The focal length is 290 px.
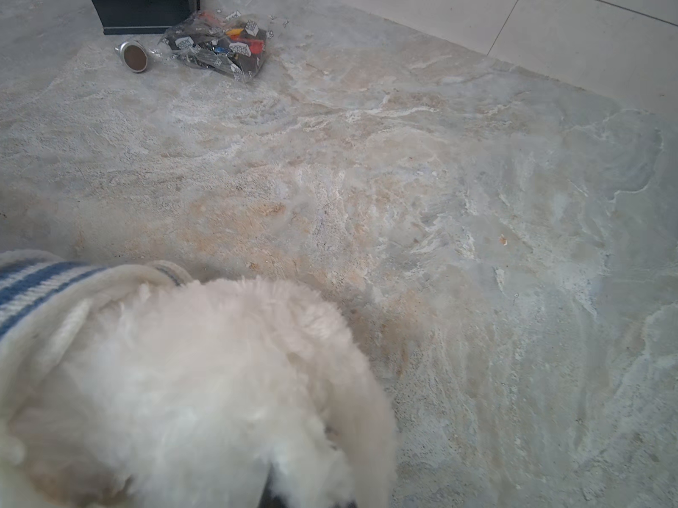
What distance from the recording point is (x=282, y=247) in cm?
25.5

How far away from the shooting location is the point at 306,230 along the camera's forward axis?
0.269 metres

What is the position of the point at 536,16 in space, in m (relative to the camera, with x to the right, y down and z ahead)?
(0.259, -0.297, 0.451)

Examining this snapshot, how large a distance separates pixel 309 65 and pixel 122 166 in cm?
26.2

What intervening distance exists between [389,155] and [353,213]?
90mm

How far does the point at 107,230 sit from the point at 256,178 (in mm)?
143

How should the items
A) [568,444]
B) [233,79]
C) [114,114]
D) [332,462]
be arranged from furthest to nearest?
[233,79] > [114,114] > [568,444] > [332,462]

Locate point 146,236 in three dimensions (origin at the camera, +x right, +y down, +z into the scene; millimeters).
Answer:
(-172, -15, 236)

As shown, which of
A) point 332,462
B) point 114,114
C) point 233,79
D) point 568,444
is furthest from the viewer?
point 233,79

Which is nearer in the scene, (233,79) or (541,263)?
(541,263)

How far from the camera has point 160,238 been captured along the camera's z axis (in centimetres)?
23.7

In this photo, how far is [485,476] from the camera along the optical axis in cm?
20.2

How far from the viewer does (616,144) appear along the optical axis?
0.409 metres

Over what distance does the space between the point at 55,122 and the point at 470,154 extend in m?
0.457

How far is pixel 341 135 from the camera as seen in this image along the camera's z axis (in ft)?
1.110

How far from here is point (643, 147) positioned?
1.361 ft

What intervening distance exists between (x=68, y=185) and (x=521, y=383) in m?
0.427

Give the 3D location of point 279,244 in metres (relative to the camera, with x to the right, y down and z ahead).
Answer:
(-0.056, -0.007, 0.256)

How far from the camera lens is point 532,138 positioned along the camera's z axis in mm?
390

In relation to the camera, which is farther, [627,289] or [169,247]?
[627,289]

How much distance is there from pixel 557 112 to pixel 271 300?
1.565 ft

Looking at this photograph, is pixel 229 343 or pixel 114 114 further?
pixel 114 114

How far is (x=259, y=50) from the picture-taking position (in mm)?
355
